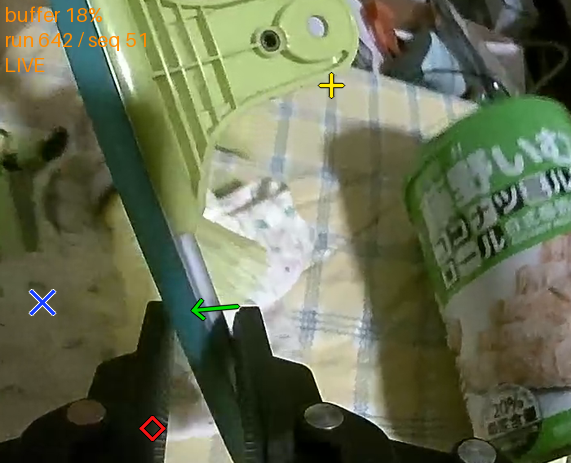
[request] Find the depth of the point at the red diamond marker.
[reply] The range from the camera to the point at the red diamond marker is 73 mm.
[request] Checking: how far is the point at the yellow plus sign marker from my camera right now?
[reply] In camera coordinates, the point at the yellow plus sign marker has a depth of 328 mm.
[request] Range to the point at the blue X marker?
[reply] Measured from the camera, the point at the blue X marker is 159 mm away.
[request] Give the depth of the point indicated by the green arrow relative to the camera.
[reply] As far as I can tell, the point indicated by the green arrow is 108 mm from the camera.
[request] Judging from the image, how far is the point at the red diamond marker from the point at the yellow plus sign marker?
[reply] The point at the yellow plus sign marker lies at a distance from the point at the red diamond marker of about 291 mm.
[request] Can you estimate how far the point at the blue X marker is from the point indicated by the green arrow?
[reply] The estimated distance from the point at the blue X marker to the point indicated by the green arrow is 83 mm.
